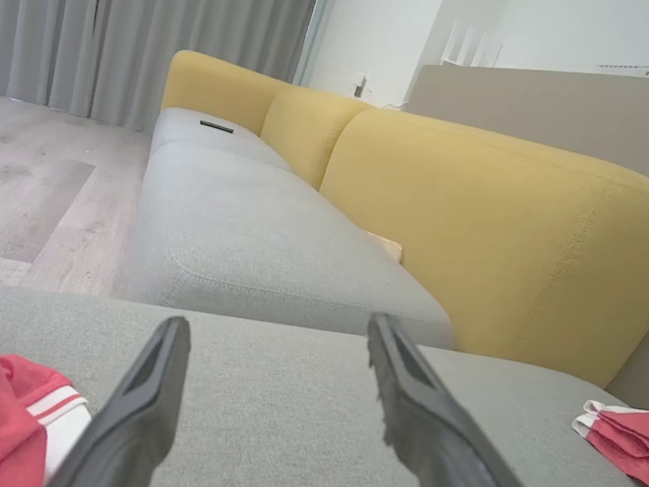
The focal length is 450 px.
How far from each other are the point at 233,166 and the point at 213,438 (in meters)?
1.10

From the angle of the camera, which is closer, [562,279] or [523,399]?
[523,399]

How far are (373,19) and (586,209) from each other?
6.853ft

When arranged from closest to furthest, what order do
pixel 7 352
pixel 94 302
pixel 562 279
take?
pixel 7 352 < pixel 94 302 < pixel 562 279

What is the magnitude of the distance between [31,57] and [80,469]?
13.007 ft

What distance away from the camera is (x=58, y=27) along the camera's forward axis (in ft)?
10.40

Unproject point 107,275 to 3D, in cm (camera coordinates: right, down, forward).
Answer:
(-61.0, 8.6, 121.6)

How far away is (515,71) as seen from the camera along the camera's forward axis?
146.0 cm

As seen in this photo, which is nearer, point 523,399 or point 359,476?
point 359,476

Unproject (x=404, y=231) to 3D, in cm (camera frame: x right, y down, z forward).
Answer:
(20.0, -2.8, 118.3)

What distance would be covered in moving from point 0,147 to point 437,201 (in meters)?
2.01

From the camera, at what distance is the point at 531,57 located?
1812mm

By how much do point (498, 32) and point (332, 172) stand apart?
0.96 meters

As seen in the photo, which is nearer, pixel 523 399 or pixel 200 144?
pixel 523 399

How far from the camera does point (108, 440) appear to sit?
2.59 inches

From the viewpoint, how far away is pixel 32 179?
174.0 centimetres

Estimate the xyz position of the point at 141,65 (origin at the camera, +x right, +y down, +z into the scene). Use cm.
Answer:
(-138.4, -134.8, 342.6)

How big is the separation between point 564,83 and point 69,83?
3.31 meters

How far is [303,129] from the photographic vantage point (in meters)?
2.09

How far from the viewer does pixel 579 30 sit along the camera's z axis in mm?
1648

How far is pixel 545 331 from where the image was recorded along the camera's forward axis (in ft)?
2.66

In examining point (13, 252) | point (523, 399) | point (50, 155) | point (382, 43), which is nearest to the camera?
point (523, 399)

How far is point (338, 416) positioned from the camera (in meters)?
0.36
